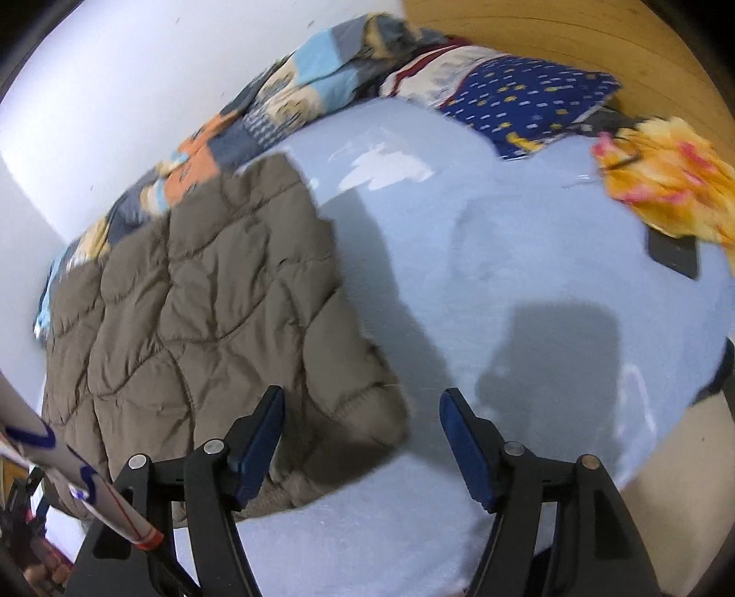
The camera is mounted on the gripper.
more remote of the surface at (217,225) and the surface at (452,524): the surface at (217,225)
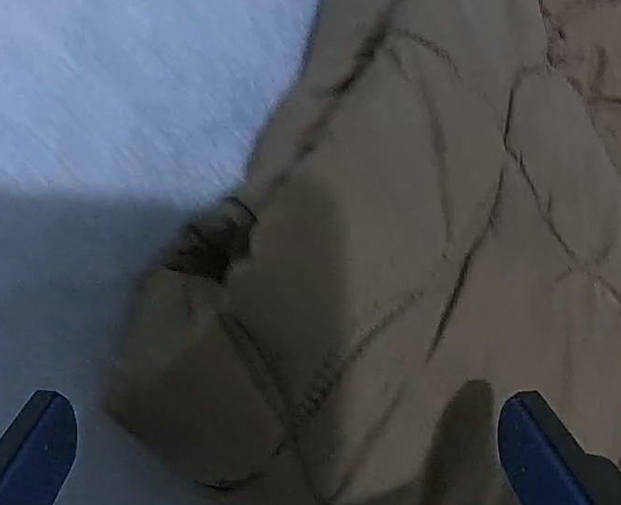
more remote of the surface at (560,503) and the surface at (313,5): the surface at (313,5)
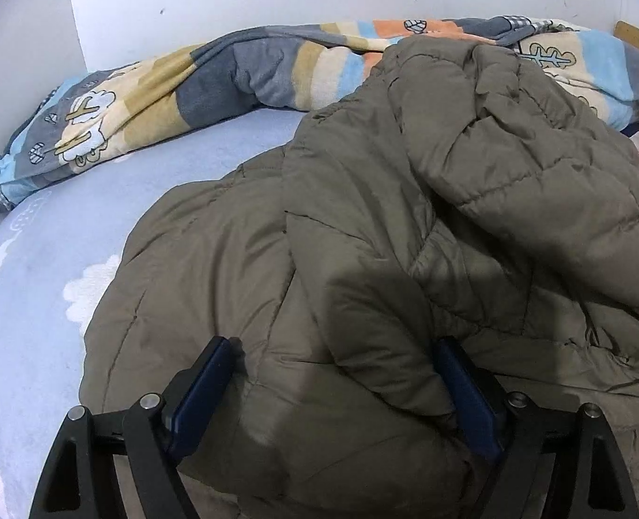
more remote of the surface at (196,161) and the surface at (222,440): the surface at (196,161)
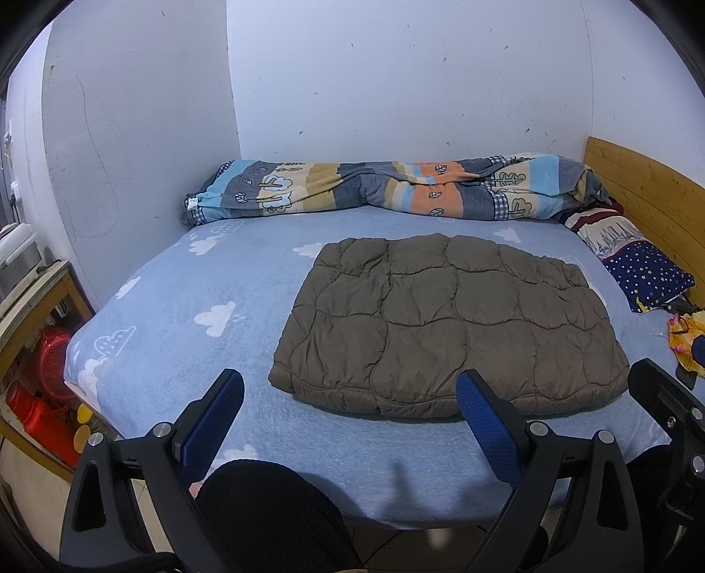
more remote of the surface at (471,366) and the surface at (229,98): the surface at (229,98)
